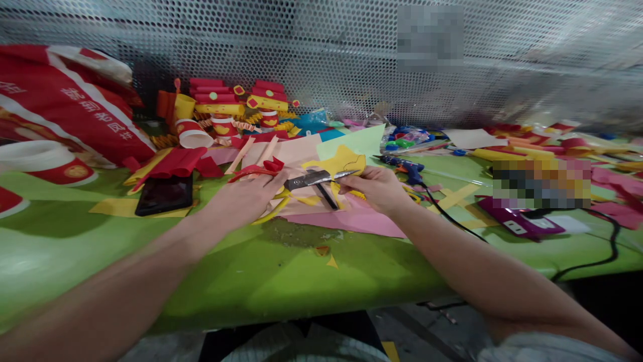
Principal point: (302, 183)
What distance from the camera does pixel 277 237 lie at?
24.0 cm

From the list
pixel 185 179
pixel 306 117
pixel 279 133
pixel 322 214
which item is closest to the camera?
pixel 322 214

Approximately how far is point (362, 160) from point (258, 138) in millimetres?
361

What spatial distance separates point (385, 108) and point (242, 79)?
500mm

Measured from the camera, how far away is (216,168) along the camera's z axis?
350 millimetres

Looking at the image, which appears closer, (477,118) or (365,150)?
(365,150)

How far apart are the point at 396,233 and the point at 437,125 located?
0.73m

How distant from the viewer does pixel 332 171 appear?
8.69 inches

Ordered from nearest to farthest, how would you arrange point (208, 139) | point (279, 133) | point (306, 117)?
1. point (208, 139)
2. point (279, 133)
3. point (306, 117)

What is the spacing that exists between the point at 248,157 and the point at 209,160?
0.289ft

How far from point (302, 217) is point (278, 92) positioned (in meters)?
0.46

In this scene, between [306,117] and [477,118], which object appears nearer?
[306,117]

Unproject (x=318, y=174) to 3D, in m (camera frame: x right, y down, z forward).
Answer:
(0.023, -0.018, 0.228)

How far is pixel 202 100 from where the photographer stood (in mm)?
388

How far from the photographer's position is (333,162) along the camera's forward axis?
0.698ft

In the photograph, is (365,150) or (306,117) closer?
(365,150)

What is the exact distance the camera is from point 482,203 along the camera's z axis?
332 millimetres

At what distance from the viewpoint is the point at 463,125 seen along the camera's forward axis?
70.9 centimetres

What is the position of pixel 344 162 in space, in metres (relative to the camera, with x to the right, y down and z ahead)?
(0.059, -0.039, 0.215)

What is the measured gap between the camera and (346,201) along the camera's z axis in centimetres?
30.5

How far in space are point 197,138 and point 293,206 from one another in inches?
13.22

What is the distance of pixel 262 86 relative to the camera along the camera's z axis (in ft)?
1.39

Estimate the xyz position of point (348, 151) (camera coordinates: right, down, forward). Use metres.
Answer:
(0.061, -0.056, 0.208)
